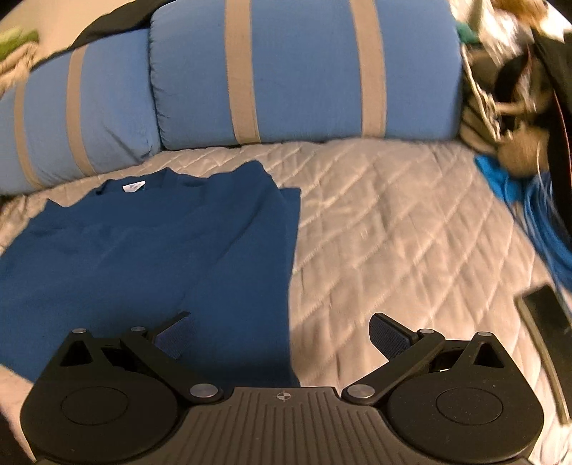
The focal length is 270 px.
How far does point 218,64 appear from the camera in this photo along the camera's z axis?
377mm

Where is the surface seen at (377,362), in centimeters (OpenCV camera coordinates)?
(7.3, 8.7, 18.8)

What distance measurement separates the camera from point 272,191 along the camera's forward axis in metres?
0.322

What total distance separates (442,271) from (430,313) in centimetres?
5.5

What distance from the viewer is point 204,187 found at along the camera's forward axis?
364 mm

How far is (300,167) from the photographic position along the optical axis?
0.404 meters

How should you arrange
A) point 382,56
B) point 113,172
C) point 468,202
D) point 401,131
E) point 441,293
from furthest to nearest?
point 113,172 > point 401,131 > point 382,56 > point 468,202 > point 441,293

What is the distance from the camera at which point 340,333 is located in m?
0.213

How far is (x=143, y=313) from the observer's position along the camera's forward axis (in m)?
0.215

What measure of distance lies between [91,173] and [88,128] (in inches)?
4.53

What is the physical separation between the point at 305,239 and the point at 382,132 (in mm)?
284

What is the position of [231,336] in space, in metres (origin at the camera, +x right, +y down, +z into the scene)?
(-0.040, 0.065, 0.193)

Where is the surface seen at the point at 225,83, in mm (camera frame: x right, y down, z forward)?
(-103, -292, 396)

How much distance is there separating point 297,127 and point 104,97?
16.13 inches

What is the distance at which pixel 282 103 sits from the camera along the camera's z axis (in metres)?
0.412

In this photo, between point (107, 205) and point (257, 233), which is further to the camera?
point (107, 205)

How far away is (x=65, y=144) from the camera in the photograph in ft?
1.383

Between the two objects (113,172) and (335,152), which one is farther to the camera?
(113,172)

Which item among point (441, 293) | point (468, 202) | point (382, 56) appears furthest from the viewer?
point (382, 56)

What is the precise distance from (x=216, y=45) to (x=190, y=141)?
19.5cm

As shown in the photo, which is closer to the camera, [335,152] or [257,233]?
[257,233]

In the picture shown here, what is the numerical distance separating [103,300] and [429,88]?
58.3 cm

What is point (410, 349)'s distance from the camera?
0.247 feet
